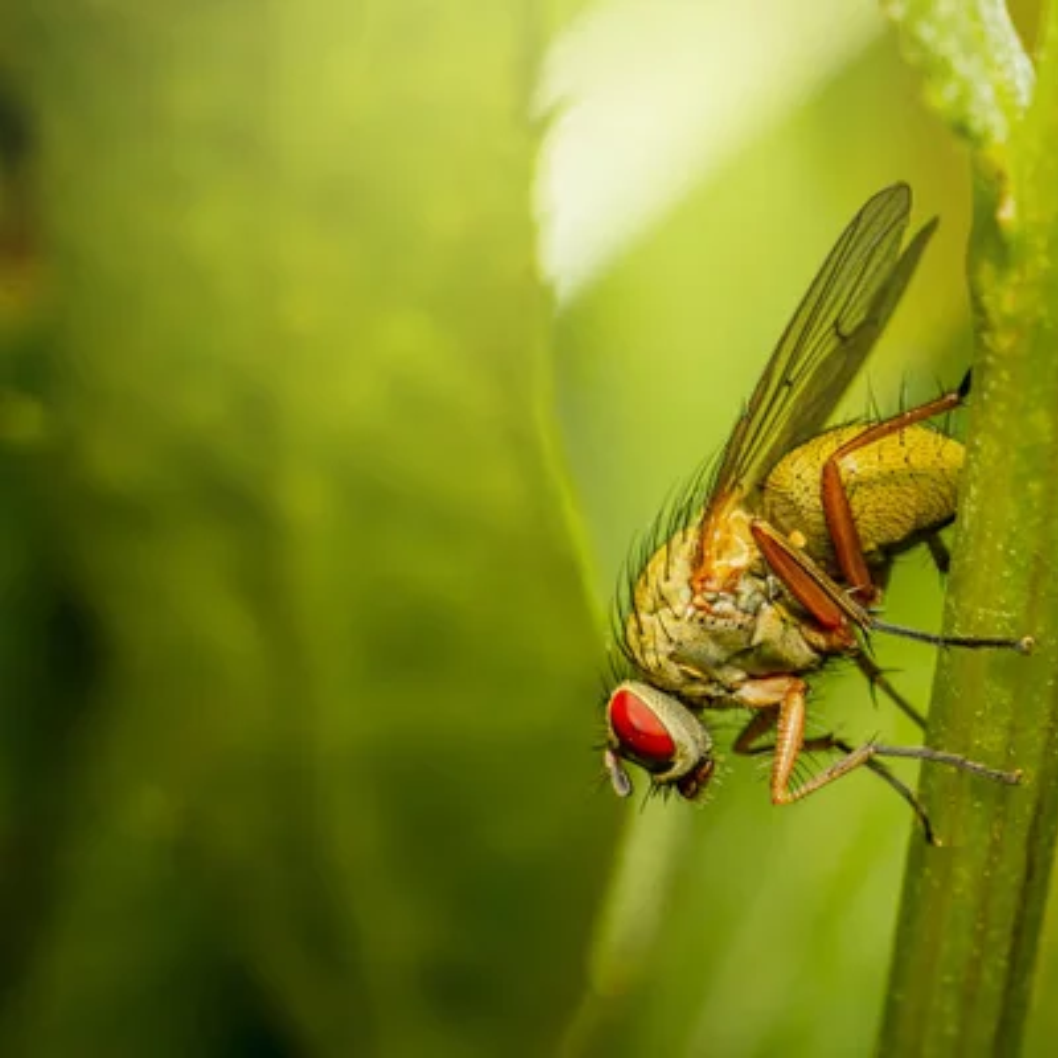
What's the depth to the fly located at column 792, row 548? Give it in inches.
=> About 2.0 in from the camera.
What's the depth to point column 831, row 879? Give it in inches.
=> About 1.8 in from the camera.
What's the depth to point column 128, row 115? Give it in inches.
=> About 1.7 in from the camera.
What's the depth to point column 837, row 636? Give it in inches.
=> About 1.9 in from the camera.
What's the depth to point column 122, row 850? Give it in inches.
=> About 1.8 in from the camera.
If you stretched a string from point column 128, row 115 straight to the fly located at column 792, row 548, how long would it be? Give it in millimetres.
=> Around 15 mm, point to point.
